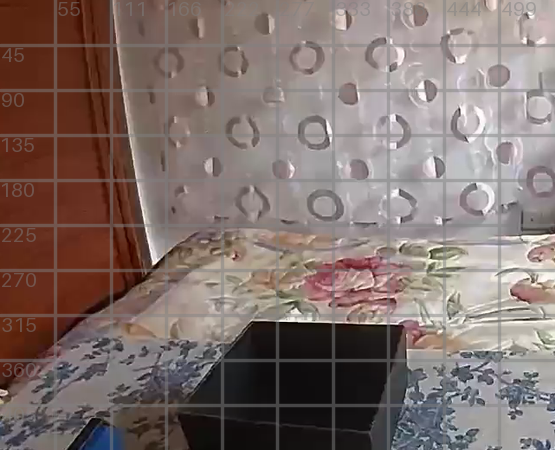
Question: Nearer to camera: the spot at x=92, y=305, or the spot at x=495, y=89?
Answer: The spot at x=92, y=305.

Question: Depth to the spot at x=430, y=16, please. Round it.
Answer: 197 cm.

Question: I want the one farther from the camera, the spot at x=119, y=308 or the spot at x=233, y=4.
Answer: The spot at x=233, y=4.

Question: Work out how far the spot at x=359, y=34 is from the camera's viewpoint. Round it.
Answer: 208 cm.

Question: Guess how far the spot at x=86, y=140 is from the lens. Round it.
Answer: 139 cm.

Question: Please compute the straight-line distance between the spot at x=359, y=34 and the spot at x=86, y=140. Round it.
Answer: 122 cm.

